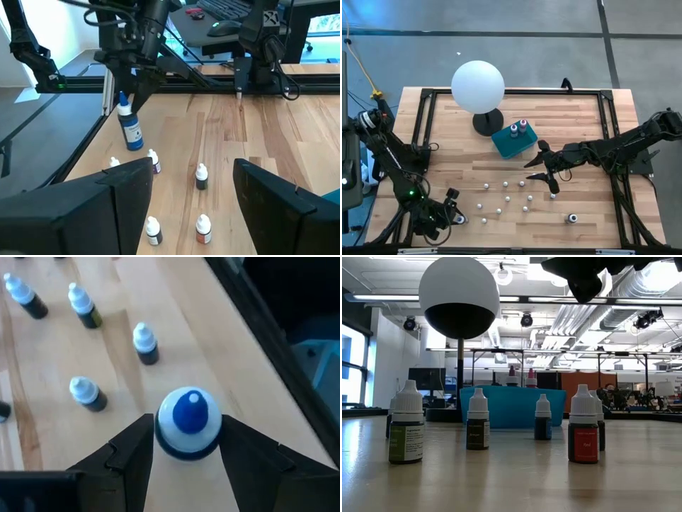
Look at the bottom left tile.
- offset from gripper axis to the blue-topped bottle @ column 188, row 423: 0.2 centimeters to the left, then 1.0 centimeters up
